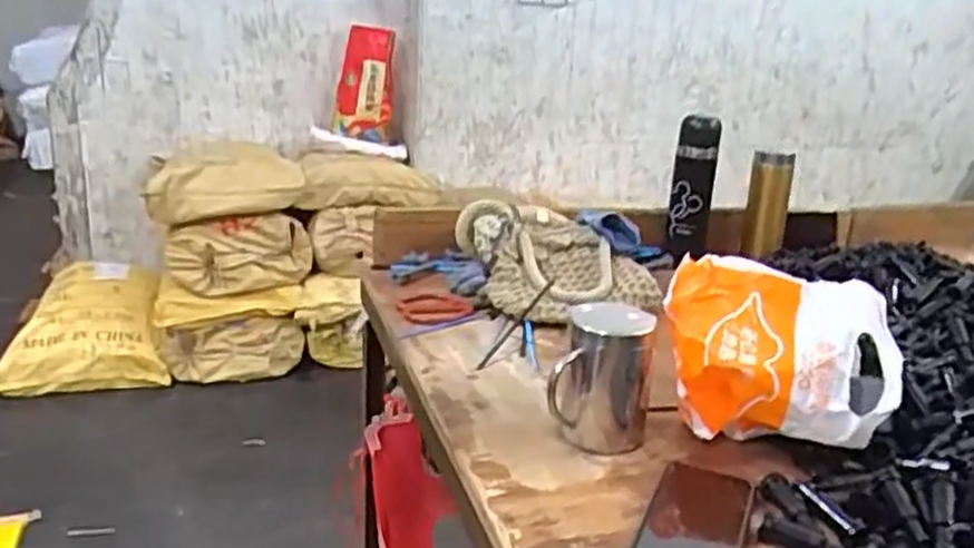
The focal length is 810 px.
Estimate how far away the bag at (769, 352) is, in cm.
74.3
